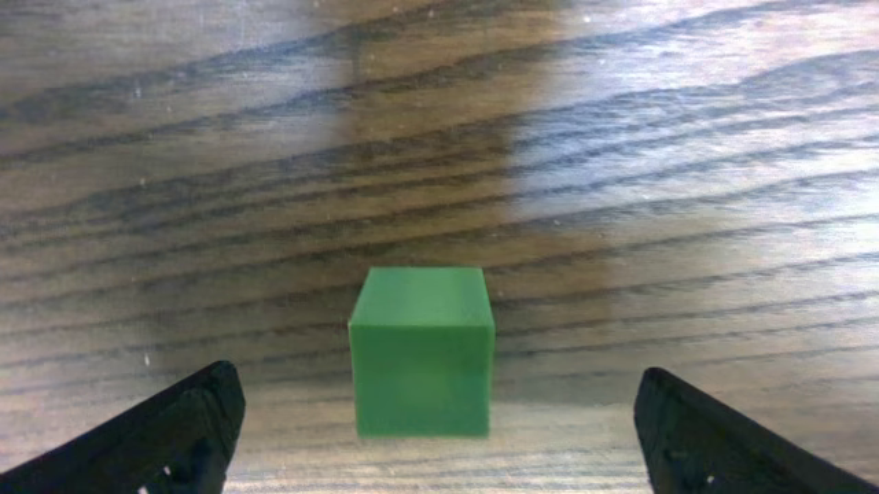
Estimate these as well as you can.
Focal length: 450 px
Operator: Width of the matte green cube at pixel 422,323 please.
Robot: ~1.0 inches.
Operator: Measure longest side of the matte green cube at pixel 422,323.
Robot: ~1.4 inches.
